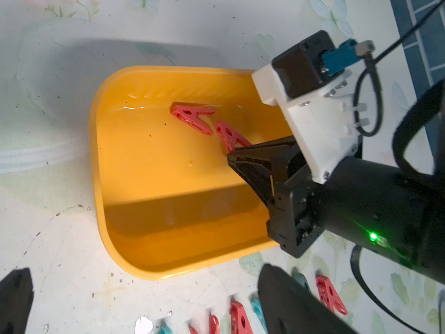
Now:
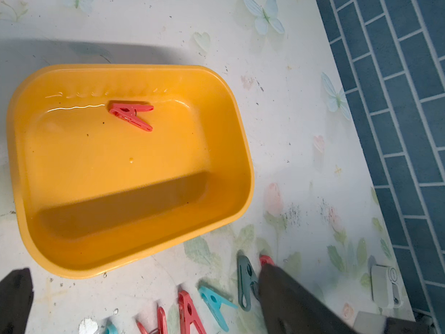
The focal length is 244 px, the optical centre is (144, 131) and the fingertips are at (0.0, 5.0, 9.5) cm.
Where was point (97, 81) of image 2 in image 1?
[166, 83]
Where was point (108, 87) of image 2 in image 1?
[171, 88]
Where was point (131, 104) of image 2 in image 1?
[194, 107]
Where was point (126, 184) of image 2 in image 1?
[185, 187]
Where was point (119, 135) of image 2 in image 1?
[180, 137]
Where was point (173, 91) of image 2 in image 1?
[234, 95]
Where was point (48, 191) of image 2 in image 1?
[113, 188]
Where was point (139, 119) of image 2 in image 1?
[201, 122]
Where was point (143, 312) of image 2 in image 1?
[196, 318]
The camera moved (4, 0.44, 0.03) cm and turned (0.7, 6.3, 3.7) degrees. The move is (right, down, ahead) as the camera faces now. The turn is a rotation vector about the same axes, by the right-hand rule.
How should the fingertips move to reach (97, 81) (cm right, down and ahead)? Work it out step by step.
In image 1: (166, 83)
Lens distortion: small
Without the rotation = (166, 83) rotated by (-0.7, -6.3, -3.7) degrees = (136, 86)
Disparity in x = 136 - 97 = 39 px
Pixels from centre = 136 - 144 = -8 px
Depth = (focal length * move right - pixels from centre * move ahead) / disparity = (244 * 4 - (-8) * 0.03) / 39 = (976 - (-0.24)) / 39 = 976.24 / 39 = 25.0 cm
Right of the camera: about -4.9 cm
Down from the camera: about -4.8 cm
From the fingertips = (right, down, depth) - fingertips = (-4.9, -4.8, 25.0) - (0.0, 5.0, 9.5) = (-4.9, -9.8, 15.5) cm
Would closing now pinch that exact spot? no
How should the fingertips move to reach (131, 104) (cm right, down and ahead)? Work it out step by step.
In image 1: (194, 107)
Lens distortion: small
Without the rotation = (194, 107) rotated by (-0.7, -6.3, -3.7) degrees = (165, 108)
Disparity in x = 165 - 131 = 34 px
Pixels from centre = 165 - 144 = 21 px
Depth = (focal length * move right - pixels from centre * move ahead) / disparity = (244 * 4 - 21 * 0.03) / 34 = (976 - 0.63) / 34 = 975.37 / 34 = 28.7 cm
Right of the camera: about -1.5 cm
Down from the camera: about -3.0 cm
From the fingertips = (right, down, depth) - fingertips = (-1.5, -3.0, 28.7) - (0.0, 5.0, 9.5) = (-1.5, -8.0, 19.2) cm
Would closing now pinch that exact spot? no
